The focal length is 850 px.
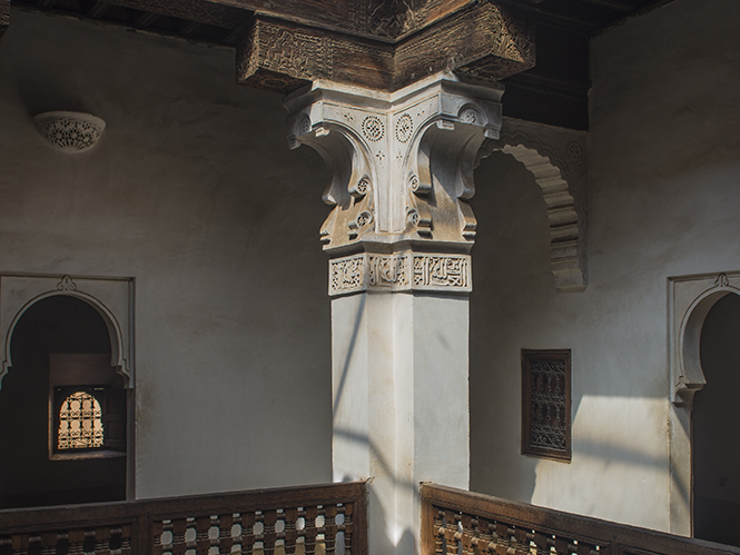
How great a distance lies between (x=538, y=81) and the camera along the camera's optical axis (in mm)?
6716

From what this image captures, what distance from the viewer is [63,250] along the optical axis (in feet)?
22.1

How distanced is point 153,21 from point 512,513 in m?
4.95

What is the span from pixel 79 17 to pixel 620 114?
14.1 feet

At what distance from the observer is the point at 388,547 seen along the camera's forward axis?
184 inches

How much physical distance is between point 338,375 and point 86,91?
3354 millimetres

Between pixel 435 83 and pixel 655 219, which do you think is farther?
pixel 655 219

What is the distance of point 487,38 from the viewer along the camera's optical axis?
4.39 m

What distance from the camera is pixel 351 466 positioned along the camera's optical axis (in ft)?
16.2

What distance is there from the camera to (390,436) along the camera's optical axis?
483cm

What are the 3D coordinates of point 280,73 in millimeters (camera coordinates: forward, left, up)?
(4644, 472, 1084)

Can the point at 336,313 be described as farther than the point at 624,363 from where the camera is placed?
No

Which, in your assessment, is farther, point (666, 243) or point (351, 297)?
point (666, 243)

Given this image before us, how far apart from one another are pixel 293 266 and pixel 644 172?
315cm

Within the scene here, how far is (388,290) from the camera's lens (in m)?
4.90

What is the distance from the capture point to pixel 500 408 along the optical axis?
317 inches

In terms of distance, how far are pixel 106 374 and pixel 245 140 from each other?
20.4ft

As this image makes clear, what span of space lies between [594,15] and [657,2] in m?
0.51

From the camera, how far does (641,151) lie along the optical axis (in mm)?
6611

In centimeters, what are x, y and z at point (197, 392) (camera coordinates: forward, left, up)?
(717, 145, -97)

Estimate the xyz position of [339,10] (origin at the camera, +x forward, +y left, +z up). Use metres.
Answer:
(4.83, 0.16, 1.48)
